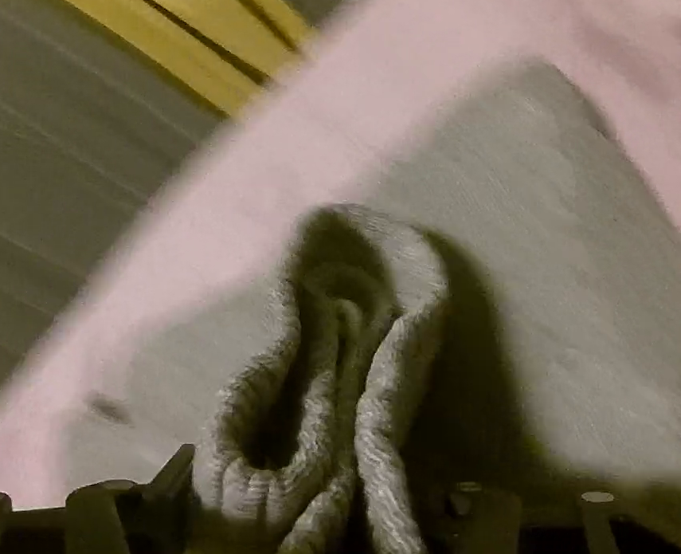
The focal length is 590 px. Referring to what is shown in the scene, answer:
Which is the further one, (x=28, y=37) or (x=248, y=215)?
(x=28, y=37)

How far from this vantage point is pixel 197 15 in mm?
1068

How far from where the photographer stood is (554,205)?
212 millimetres

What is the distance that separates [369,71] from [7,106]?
0.974m

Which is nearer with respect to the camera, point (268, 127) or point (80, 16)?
point (268, 127)

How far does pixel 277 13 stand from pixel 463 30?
87.4cm

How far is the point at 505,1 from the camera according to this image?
0.345 meters

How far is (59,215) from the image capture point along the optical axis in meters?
1.226

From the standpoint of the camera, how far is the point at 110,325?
1.713ft

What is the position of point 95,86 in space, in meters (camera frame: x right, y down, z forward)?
(-0.489, -0.396, 1.084)

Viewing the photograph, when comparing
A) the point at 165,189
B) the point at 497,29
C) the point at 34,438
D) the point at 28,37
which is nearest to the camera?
the point at 497,29

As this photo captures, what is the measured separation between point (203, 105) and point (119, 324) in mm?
789

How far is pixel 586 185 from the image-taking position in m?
0.209

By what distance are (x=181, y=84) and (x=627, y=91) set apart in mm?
1046

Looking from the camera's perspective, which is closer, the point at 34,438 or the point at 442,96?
the point at 442,96

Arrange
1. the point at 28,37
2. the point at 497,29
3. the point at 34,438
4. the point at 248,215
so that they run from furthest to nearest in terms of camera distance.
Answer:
1. the point at 28,37
2. the point at 34,438
3. the point at 248,215
4. the point at 497,29

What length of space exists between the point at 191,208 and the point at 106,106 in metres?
0.761

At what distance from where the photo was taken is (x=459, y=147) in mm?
244

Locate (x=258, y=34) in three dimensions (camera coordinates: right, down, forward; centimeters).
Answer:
(-15.9, -49.7, 112.8)

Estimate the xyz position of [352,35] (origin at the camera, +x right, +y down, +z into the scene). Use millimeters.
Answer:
(12, -194, 448)

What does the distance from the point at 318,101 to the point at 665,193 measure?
27.9 cm

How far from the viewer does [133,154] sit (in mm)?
1194

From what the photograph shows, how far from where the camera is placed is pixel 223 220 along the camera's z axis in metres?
0.451
